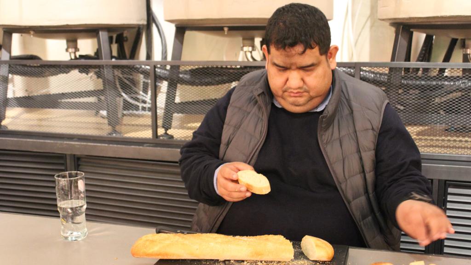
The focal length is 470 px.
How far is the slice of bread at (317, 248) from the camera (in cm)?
83.6
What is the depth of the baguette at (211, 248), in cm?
84.6
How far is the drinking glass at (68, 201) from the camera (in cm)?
99.4
